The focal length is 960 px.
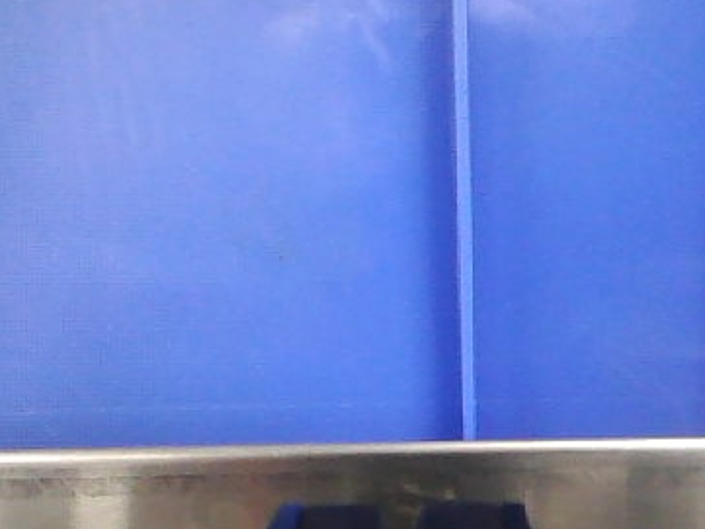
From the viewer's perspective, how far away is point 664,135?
0.21 meters

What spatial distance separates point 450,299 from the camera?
0.21 m

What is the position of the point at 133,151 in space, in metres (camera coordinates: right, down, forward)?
(-0.048, -0.025, 0.214)

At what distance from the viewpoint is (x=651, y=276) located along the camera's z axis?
0.714 feet

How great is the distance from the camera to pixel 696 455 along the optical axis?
0.20 metres

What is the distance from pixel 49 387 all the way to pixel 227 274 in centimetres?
4.7

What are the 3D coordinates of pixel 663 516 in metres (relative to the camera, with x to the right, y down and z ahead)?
(0.069, 0.056, 0.211)

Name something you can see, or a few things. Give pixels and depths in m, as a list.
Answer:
- blue bin [368, 159]: 0.213 m

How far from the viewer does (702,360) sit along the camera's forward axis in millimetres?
221

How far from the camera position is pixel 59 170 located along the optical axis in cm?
21.6

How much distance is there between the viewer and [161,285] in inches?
8.80

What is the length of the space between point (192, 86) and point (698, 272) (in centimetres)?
11.8

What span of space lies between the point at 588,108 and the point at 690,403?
0.07 m

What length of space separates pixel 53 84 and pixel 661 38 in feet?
0.42

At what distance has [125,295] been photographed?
22.4 cm
